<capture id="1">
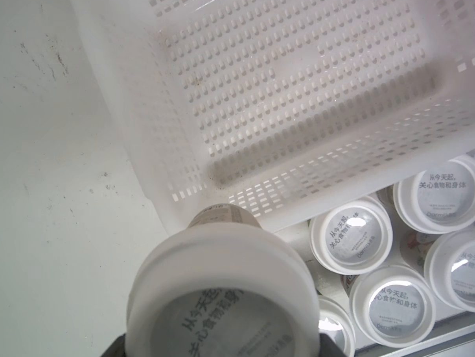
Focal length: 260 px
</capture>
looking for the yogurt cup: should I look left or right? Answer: Right
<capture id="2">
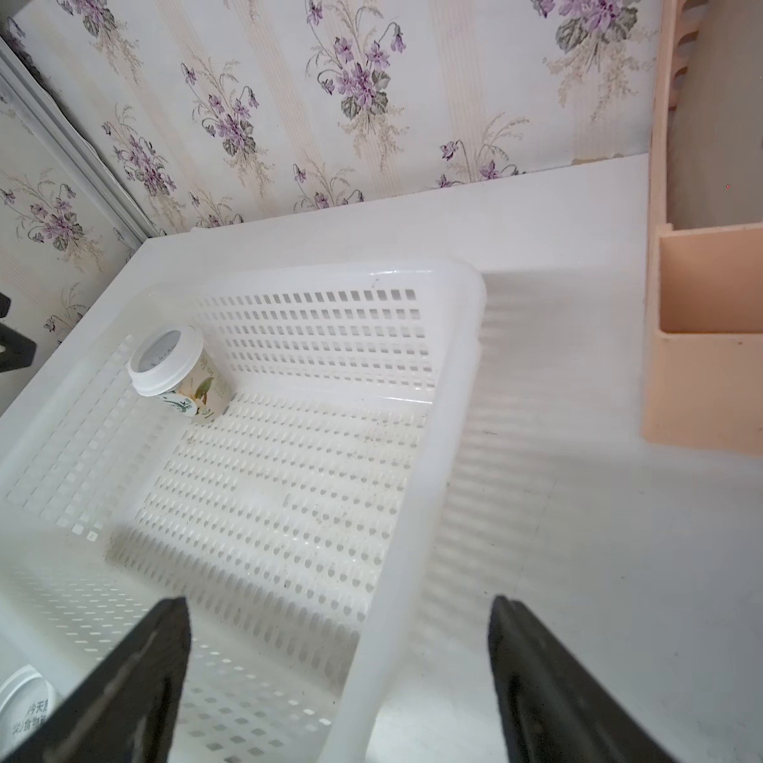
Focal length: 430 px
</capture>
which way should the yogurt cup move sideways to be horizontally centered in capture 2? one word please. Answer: Right
